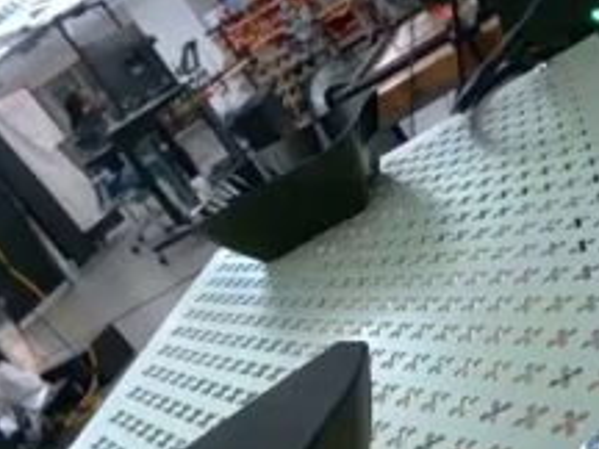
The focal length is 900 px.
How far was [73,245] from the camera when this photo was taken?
4.243m

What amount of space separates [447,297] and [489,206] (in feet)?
0.196

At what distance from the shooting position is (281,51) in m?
4.025

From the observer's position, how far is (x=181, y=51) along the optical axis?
472.2 cm

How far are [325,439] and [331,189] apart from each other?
0.310 m

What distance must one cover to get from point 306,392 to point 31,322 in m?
4.176

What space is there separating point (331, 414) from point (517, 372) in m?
0.127

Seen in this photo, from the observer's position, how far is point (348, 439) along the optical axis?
0.291ft

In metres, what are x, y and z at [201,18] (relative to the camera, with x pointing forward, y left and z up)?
(4.682, 0.469, 1.037)

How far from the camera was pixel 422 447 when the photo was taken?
0.648 ft

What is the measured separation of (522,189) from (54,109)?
174.52 inches

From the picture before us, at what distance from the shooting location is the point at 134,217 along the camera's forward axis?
4.390m

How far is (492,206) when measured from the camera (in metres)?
0.308

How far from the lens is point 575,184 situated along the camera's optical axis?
0.911 ft

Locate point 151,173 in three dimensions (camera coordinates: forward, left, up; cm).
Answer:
(421.1, 63.8, 22.9)

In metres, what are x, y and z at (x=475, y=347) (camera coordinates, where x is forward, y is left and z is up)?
(0.225, -0.045, -0.031)

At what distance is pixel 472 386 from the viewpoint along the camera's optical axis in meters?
0.208
